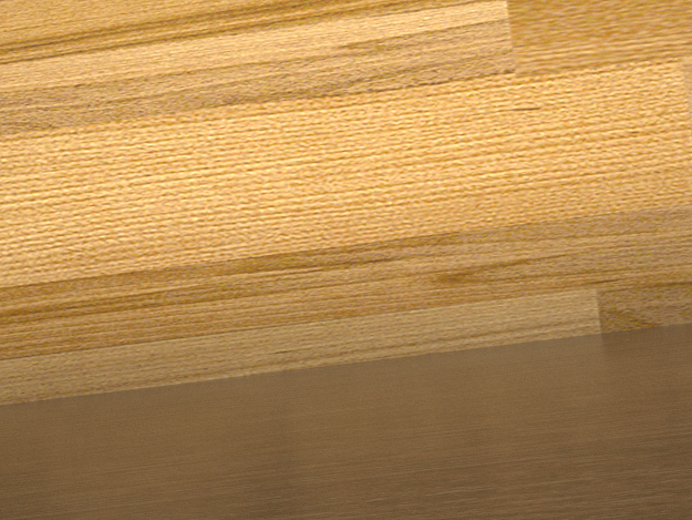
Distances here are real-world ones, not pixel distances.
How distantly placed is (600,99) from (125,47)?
613 millimetres

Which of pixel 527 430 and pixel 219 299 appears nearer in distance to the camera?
pixel 527 430

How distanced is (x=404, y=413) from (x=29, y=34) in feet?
2.64

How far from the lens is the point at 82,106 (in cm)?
127

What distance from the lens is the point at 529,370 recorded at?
0.93 meters

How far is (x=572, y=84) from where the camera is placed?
1.24m

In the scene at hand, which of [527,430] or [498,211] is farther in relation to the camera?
[498,211]

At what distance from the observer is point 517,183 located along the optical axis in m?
1.24

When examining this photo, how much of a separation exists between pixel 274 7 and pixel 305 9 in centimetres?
4

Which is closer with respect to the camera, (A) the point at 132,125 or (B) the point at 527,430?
(B) the point at 527,430

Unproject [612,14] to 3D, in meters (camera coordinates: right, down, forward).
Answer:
(0.34, -0.31, 1.24)

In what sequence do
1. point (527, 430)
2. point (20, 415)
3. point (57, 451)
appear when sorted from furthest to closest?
point (20, 415), point (57, 451), point (527, 430)

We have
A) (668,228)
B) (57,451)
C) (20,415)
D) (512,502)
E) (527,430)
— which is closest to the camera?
(512,502)

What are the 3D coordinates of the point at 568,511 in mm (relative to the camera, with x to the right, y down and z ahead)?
(94, 106, 411)

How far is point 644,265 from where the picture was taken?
1234mm

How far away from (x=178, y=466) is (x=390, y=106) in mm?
713

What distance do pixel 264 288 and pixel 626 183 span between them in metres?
0.48

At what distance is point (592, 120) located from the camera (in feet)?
4.07

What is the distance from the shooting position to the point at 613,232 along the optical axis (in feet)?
4.06

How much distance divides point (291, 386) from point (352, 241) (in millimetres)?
262

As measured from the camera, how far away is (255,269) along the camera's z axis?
126 cm

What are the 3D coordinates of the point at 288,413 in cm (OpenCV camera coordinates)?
(-5, 13, 84)

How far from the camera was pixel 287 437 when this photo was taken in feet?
2.32
